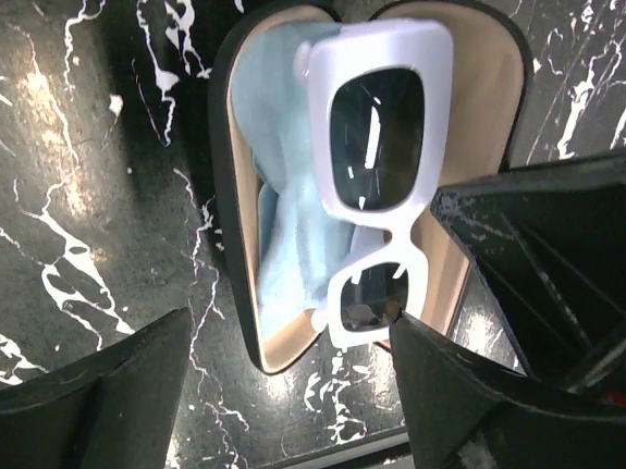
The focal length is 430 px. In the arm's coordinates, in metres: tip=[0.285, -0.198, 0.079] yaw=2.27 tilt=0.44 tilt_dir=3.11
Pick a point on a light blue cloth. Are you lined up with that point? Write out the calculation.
Light blue cloth: pixel (304, 244)
Where the gripper would land: (266, 274)
Gap right in the image ≈ 0.016 m
Gap up in the image ≈ 0.013 m
Image right, in the arm's axes = (cos(yaw), sin(yaw)) = (cos(2.27), sin(2.27)) = (-0.644, 0.765)
Image up, in the arm's axes = (-sin(yaw), cos(yaw)) = (-0.765, -0.644)
Move = gap right * image right + gap up * image up = 0.016 * (-0.644, 0.765) + 0.013 * (-0.765, -0.644) = (-0.020, 0.004) m
New position = tip + move = (0.285, -0.198) + (-0.020, 0.004) = (0.265, -0.194) m
Length of the move = sqrt((-0.020)^2 + 0.004^2) = 0.02040 m
Lined up (within 0.02 m)? 0.02040 >= 0.02, so no
